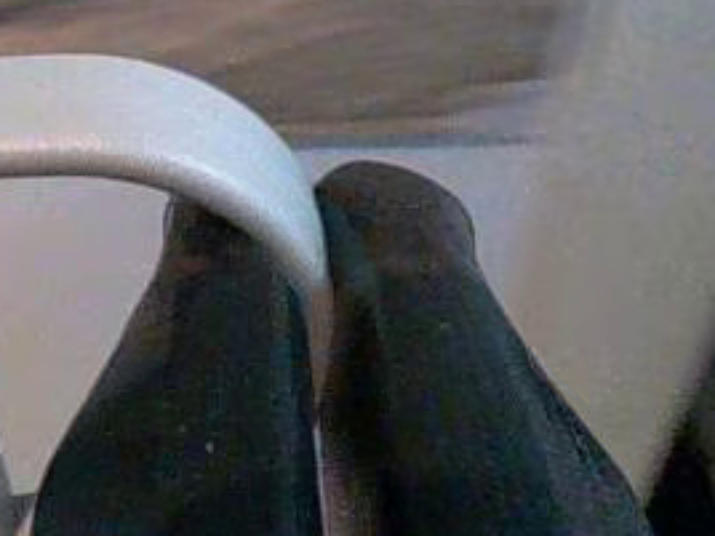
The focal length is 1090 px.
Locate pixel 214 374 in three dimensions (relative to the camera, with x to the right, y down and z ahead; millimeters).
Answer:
(-9, 6, 66)

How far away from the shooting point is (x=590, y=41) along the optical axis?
0.426 m

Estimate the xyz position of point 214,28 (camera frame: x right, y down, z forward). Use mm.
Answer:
(-52, -89, 392)

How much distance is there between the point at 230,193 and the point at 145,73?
16 mm

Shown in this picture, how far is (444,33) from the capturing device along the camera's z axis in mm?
412

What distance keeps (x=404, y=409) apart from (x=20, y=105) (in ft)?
0.131

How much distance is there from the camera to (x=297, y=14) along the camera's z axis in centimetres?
39.3

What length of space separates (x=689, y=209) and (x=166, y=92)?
0.448 metres

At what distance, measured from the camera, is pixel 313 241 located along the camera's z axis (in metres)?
0.082

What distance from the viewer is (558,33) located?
42.2cm

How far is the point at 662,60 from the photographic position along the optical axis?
43.8 centimetres

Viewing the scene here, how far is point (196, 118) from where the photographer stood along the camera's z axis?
0.276 feet

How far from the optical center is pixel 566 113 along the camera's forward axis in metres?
0.452

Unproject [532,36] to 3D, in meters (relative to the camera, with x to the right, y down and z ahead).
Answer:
(0.067, -0.089, 0.421)

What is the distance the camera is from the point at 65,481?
6.6 cm
